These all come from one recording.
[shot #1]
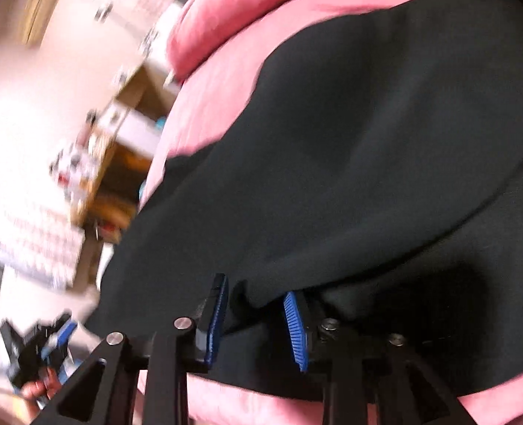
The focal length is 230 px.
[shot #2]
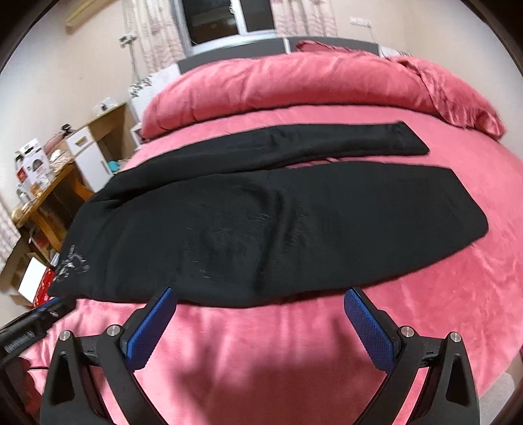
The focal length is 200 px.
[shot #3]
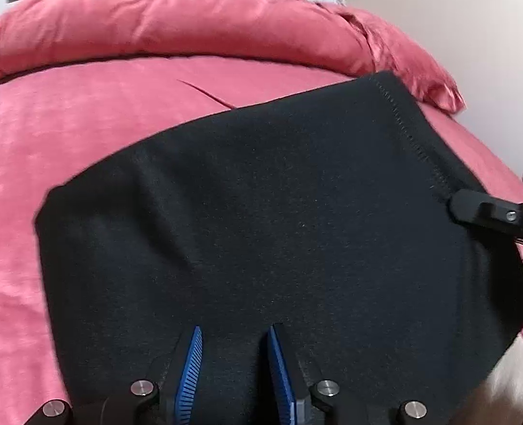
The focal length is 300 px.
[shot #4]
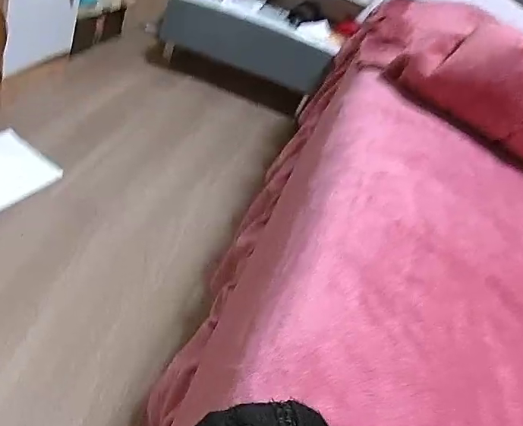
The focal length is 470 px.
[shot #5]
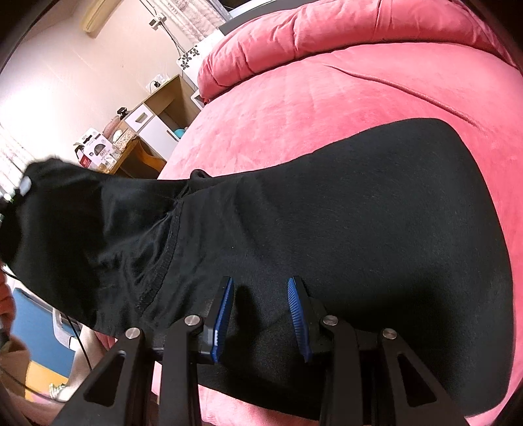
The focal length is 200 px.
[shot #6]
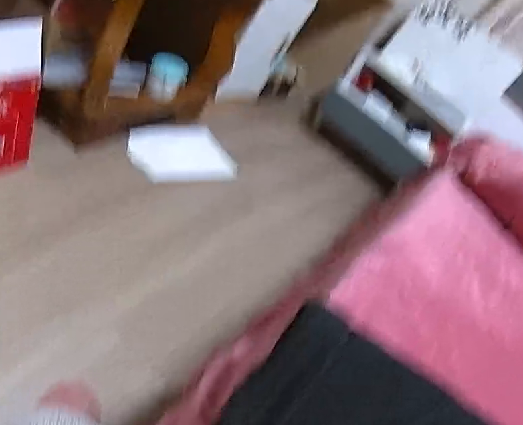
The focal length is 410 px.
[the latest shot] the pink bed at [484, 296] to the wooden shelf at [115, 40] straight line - 0.93 m
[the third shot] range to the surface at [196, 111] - 0.41 m
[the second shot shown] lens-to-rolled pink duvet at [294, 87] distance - 0.51 m
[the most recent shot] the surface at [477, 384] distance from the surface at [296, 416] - 0.24 m
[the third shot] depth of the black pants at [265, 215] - 0.15 m
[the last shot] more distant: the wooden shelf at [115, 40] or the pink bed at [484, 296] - the wooden shelf
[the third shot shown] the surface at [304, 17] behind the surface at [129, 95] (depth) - 0.28 m
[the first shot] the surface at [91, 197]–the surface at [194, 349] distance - 1.38 m
